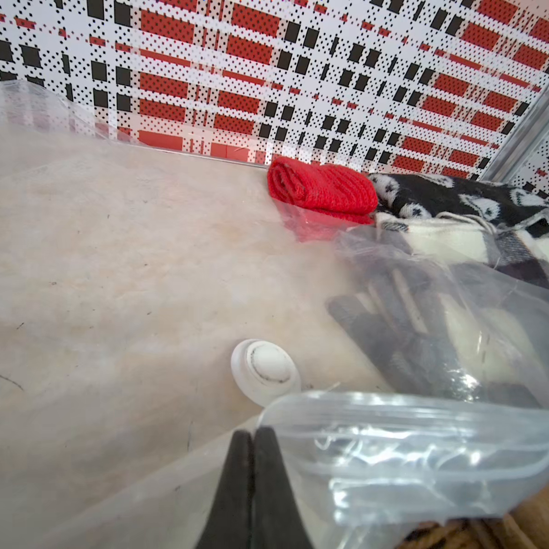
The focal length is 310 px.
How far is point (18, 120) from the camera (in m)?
0.419
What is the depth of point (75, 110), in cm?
45.1
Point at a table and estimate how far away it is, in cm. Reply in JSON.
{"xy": [46, 284], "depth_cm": 23.8}
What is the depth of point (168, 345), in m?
0.227
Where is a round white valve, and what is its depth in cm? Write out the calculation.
Pixel: (266, 371)
Edges: (235, 382), (291, 357)
Apparent span = sqrt((291 - 235)**2 + (382 - 357)**2) = 61 px
Real span ~ 4.9 cm
Distance = focal length * real span / apparent span = 310 * 4.9 / 61 = 24.9 cm
